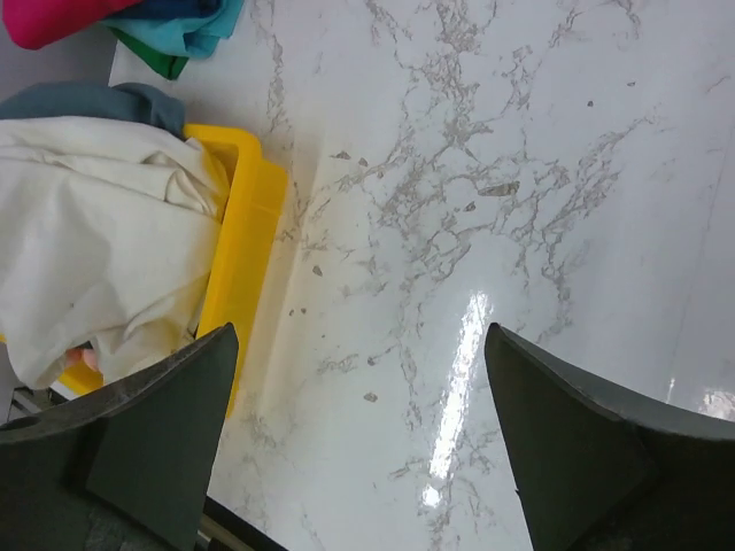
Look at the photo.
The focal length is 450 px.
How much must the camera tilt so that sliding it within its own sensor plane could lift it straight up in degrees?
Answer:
About 61 degrees
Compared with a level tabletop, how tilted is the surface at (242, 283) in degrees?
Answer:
About 78 degrees
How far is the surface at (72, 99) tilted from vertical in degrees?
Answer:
About 67 degrees
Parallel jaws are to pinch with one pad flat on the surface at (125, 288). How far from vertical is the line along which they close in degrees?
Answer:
About 19 degrees
